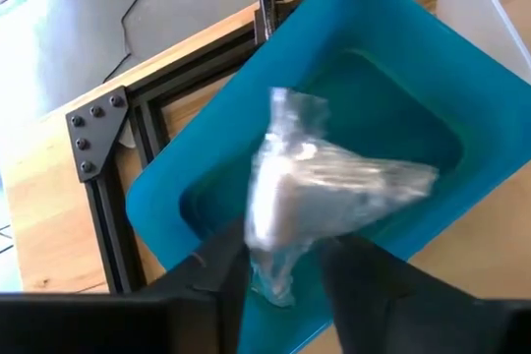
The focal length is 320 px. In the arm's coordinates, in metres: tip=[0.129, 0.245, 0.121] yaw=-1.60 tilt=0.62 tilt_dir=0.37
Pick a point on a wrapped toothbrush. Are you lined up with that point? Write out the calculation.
Wrapped toothbrush: at (319, 187)
Where the gripper would land if it went straight down: (282, 235)
Gap right in the picture ≈ 0.015 m
Gap up in the picture ≈ 0.011 m
Picture right, in the arm's axes = (cos(yaw), sin(yaw)) = (cos(-1.60), sin(-1.60)) = (-0.029, -1.000)
Picture up, in the arm's axes = (-sin(yaw), cos(yaw)) = (1.000, -0.029)
Move = gap right * picture right + gap up * picture up = 0.015 * (-0.029, -1.000) + 0.011 * (1.000, -0.029) = (0.011, -0.015) m
Goal = tip + move = (0.129, 0.245) + (0.011, -0.015) = (0.140, 0.230) m
Length of the move = sqrt(0.011^2 + (-0.015)^2) = 0.019 m
Lined up (within 0.02 m)? 0.019 < 0.02, so yes
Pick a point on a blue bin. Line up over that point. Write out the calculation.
Blue bin: at (487, 88)
Where the gripper would land if it went straight down: (282, 235)
Gap right in the picture ≈ 0.087 m
Gap up in the picture ≈ 0.066 m
Picture right, in the arm's axes = (cos(yaw), sin(yaw)) = (cos(-1.60), sin(-1.60)) = (-0.029, -1.000)
Picture up, in the arm's axes = (-sin(yaw), cos(yaw)) = (1.000, -0.029)
Move = gap right * picture right + gap up * picture up = 0.087 * (-0.029, -1.000) + 0.066 * (1.000, -0.029) = (0.063, -0.089) m
Goal = tip + move = (0.129, 0.245) + (0.063, -0.089) = (0.192, 0.156) m
Length of the move = sqrt(0.063^2 + (-0.089)^2) = 0.109 m
Lined up before the move (within 0.02 m)? 0.109 >= 0.02, so no
